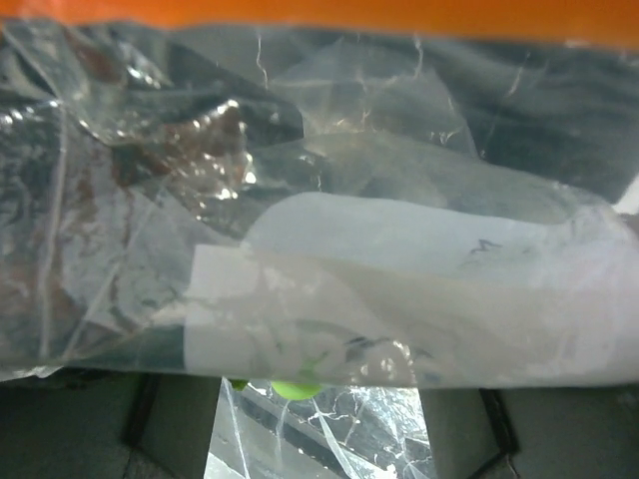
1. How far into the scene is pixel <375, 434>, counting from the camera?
Pixel <375, 434> is at a depth of 23.5 cm.
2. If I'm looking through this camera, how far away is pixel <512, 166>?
Along the camera's viewing axis, pixel <512, 166> is 11.9 cm out.
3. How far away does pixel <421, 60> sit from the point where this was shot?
Pixel <421, 60> sits 11.6 cm from the camera.
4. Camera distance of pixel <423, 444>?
In camera coordinates, pixel <423, 444> has a depth of 21.8 cm.
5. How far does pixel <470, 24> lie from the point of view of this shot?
The z-distance from the camera to pixel <470, 24> is 10.5 cm.
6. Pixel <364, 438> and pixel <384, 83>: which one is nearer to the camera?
When pixel <364, 438> and pixel <384, 83> are compared by distance to the camera, the closer is pixel <384, 83>.
